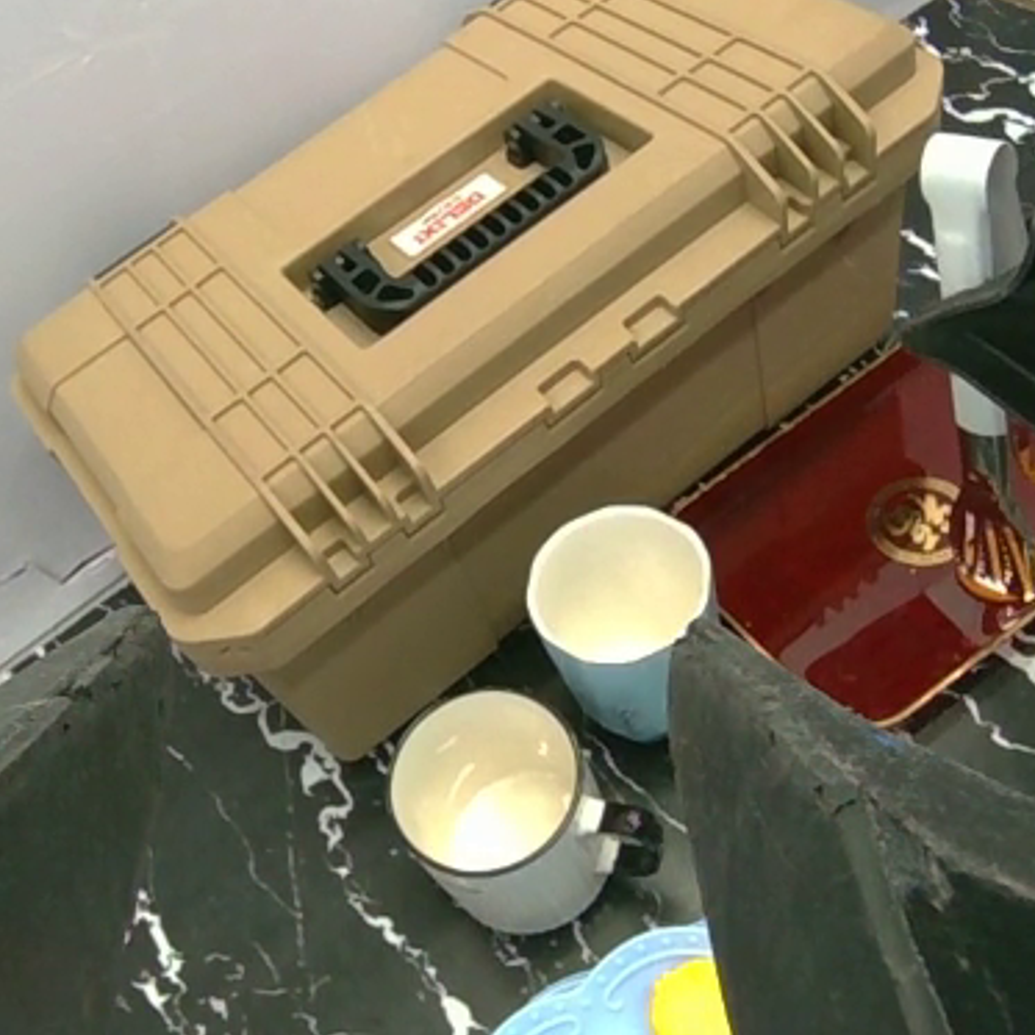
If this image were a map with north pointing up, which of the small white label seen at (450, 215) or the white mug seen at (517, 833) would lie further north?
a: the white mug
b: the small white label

b: the small white label

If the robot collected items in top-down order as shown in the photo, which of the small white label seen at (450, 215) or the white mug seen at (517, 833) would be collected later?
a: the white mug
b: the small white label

a: the white mug

